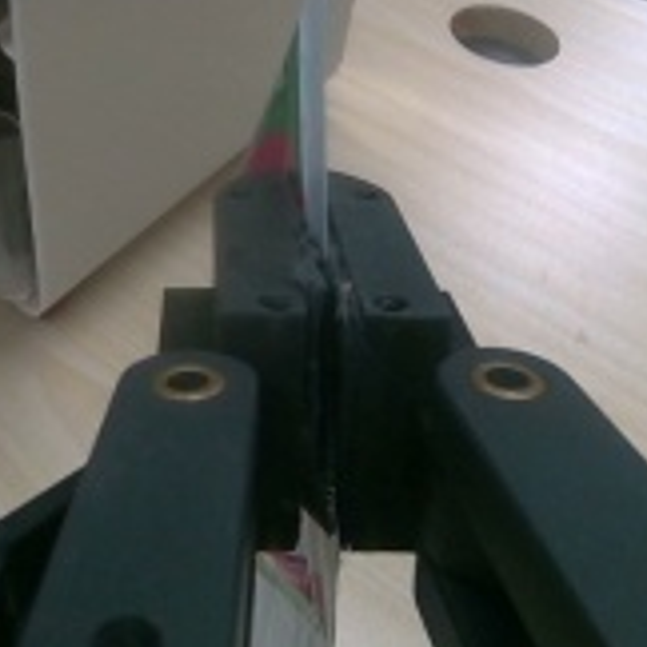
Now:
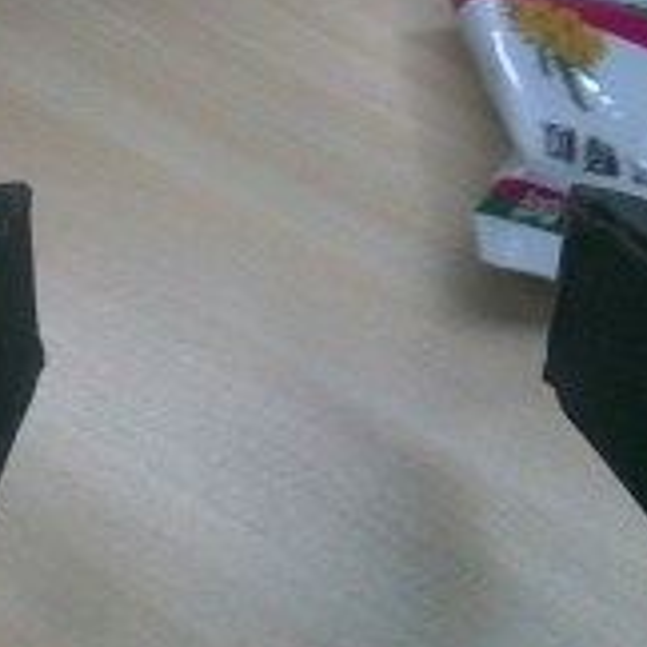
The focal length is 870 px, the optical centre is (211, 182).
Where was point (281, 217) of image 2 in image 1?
out of view
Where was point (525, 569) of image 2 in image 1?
out of view
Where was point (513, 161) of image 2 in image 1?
out of view
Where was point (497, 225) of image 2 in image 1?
out of view
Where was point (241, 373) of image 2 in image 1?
out of view
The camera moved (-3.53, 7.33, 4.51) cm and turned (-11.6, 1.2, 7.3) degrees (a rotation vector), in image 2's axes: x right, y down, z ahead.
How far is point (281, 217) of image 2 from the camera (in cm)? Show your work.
Match in image 1: out of view, so can't triangulate
Depth ~ 15.6 cm
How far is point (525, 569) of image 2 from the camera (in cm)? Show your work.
Match in image 1: out of view, so can't triangulate
Depth ~ 12.3 cm
